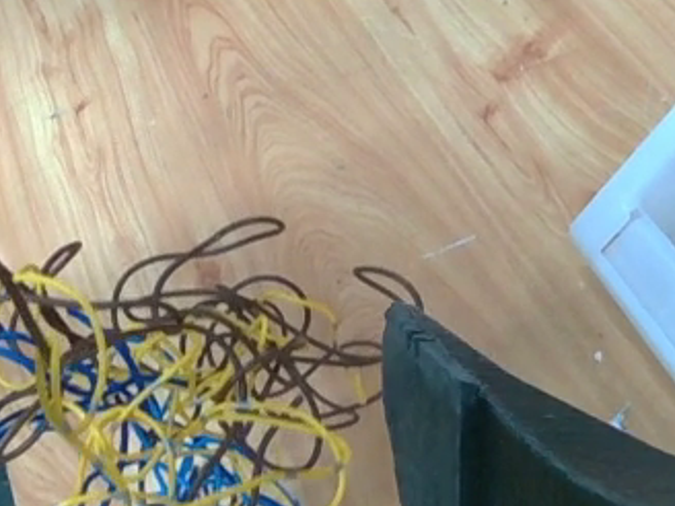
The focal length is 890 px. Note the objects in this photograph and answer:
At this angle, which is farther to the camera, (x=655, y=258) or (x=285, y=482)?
(x=285, y=482)

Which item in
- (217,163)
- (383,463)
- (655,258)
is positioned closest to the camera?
(655,258)

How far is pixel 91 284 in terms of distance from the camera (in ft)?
1.326

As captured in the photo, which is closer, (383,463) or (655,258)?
(655,258)

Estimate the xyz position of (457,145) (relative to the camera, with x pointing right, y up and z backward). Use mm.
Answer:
(51, 47, -392)

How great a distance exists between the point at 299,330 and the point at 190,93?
0.475 ft

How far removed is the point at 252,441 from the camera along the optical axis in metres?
0.354

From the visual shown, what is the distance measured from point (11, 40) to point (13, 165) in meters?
0.089

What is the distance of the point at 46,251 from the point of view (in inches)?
16.49

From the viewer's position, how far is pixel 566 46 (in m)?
0.402

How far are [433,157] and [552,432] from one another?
30.5cm

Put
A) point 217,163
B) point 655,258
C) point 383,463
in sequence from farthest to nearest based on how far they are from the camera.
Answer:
point 217,163 → point 383,463 → point 655,258

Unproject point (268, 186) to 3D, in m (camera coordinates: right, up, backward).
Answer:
(-0.033, 0.031, -0.405)

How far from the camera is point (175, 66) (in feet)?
1.475

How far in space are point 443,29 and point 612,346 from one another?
16.7cm

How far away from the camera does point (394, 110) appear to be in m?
0.407

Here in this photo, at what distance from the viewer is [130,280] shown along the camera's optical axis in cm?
40.1

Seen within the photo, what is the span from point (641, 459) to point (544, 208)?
0.290 metres

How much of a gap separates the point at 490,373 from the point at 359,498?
0.772 feet

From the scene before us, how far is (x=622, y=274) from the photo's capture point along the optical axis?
0.316 m

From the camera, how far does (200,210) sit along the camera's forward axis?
1.340 feet

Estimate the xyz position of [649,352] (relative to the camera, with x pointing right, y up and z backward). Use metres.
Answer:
(0.110, -0.035, -0.338)
